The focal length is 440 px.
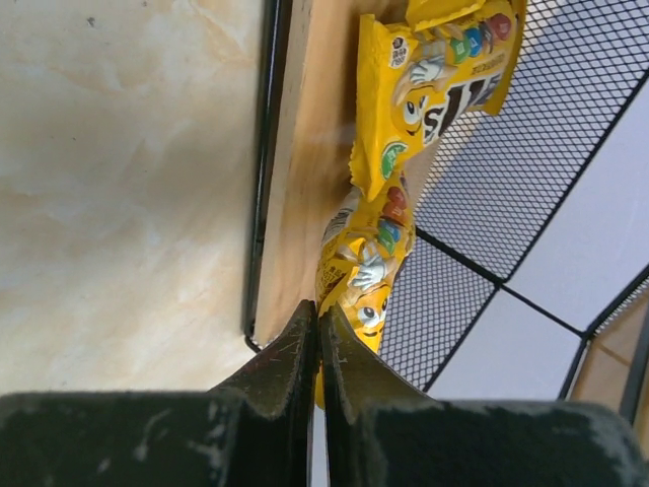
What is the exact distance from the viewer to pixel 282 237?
0.184 m

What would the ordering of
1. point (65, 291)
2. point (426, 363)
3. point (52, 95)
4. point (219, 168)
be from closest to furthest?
point (52, 95) < point (65, 291) < point (219, 168) < point (426, 363)

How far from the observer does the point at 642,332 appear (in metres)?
0.204

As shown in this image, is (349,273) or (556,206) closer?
(349,273)

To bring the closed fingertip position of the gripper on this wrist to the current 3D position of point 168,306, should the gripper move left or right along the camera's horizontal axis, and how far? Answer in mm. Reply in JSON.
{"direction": "left", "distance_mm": 60}

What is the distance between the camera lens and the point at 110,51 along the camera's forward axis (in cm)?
10.0

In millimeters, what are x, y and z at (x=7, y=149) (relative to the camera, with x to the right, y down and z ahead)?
(-68, -20, 95)

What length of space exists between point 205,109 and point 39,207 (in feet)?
0.173

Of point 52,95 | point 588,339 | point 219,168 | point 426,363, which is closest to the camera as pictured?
point 52,95

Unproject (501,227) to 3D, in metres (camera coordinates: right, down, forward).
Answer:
(0.121, -0.011, 0.298)

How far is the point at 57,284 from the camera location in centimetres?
12.5

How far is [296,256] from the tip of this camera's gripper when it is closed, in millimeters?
58

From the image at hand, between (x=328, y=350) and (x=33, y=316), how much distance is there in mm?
88

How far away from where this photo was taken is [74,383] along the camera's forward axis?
6.05 inches

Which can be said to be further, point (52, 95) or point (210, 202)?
point (210, 202)

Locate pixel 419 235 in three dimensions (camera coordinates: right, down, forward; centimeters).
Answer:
(7.3, -0.6, 33.8)

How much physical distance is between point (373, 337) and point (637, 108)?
425mm

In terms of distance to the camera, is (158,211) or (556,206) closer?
(158,211)

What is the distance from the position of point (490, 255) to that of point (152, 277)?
0.235 metres

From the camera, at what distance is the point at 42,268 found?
11.8 cm

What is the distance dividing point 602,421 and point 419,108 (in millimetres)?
144

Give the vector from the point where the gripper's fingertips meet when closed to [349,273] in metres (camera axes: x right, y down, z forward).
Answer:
(0.009, -0.012, -0.007)

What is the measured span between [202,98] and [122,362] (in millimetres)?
106

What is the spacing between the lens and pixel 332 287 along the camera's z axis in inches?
5.59

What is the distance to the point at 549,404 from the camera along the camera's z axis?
3.3 cm

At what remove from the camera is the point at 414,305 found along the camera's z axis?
0.289m

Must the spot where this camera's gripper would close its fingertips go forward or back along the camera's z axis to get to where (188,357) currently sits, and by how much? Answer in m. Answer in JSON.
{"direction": "forward", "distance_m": 0.060}
